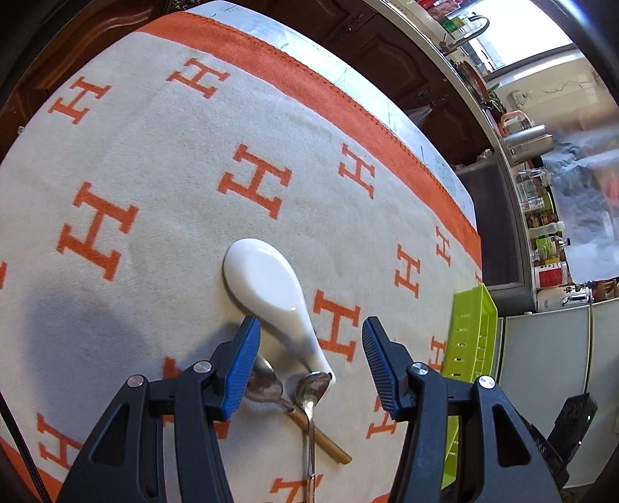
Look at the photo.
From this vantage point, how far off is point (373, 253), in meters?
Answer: 0.208 meters
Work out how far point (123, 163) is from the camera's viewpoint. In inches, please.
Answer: 4.1 inches
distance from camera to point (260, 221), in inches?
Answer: 6.0 inches
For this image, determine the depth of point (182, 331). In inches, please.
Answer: 4.5 inches
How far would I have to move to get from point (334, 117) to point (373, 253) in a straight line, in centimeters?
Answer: 14.7 centimeters
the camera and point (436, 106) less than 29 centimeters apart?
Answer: no
